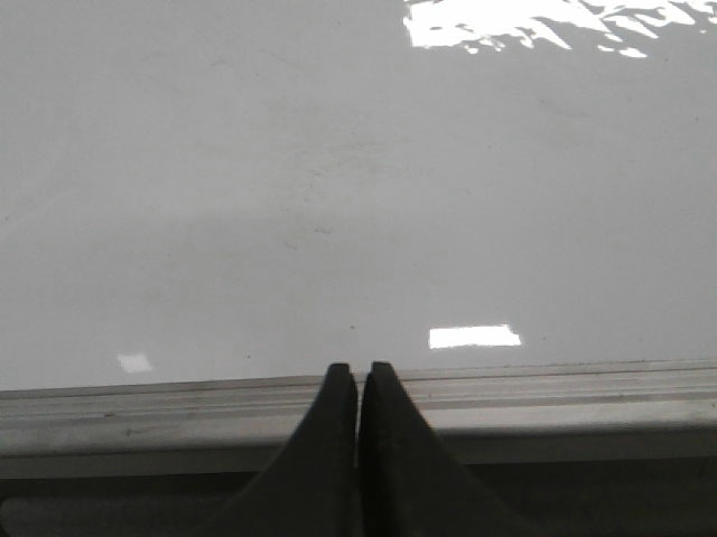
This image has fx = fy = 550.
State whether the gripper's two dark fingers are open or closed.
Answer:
Closed or almost closed
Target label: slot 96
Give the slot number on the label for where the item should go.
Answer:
The item should go in slot 96.
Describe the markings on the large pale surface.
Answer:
Faint scuffs and small dark specks
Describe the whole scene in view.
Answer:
A pale grey, slightly scuffed flat surface fills most of the view, with bright patches of light on it. Its lighter, ridged edge runs across the lower part of the photo, with a dark area beneath. Two dark, tapered gripper fingers point up from the bottom.
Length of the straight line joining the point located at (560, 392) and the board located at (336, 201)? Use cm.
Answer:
9.3 centimetres
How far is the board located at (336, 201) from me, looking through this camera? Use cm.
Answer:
18.4 centimetres
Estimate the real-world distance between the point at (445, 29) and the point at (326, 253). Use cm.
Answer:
8.5 centimetres
